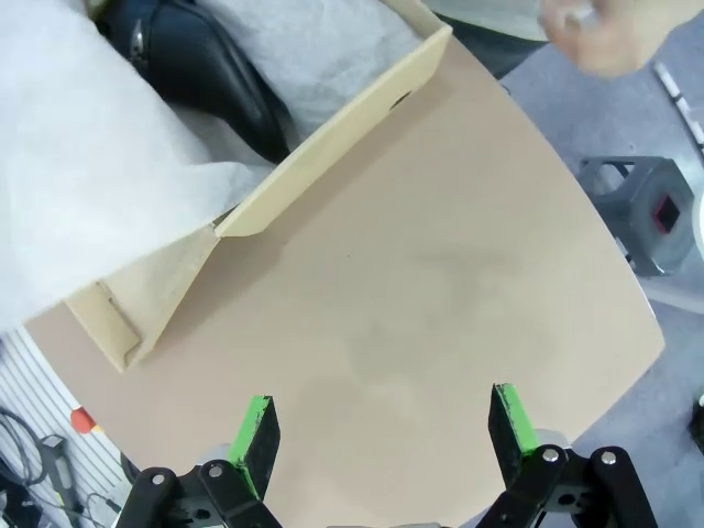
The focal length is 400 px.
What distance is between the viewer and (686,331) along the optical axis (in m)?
1.221

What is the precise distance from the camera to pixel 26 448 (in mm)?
562

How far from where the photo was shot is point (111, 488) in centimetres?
55.6

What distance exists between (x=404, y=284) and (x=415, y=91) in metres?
0.179

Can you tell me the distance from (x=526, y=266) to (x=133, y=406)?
452 millimetres

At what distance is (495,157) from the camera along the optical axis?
347 mm

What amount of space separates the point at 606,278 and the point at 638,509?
36.1cm

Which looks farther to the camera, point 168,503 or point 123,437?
point 123,437

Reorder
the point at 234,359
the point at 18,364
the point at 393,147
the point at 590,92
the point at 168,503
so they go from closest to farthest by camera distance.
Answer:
the point at 168,503, the point at 393,147, the point at 234,359, the point at 18,364, the point at 590,92

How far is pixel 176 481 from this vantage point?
3.66 inches

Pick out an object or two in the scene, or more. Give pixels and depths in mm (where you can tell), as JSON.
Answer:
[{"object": "box", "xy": [330, 143]}, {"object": "black shoe", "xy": [204, 66], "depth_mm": 262}]

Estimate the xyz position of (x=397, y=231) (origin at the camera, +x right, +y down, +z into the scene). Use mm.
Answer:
(43, -39, 359)

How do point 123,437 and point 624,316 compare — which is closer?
point 624,316

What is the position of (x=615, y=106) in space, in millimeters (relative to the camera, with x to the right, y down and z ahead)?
(966, -615, 1130)

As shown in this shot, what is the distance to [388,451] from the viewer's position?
0.390 metres

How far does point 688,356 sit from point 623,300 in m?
1.480

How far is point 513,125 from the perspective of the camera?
1.121 ft

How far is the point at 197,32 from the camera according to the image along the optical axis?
25.1cm
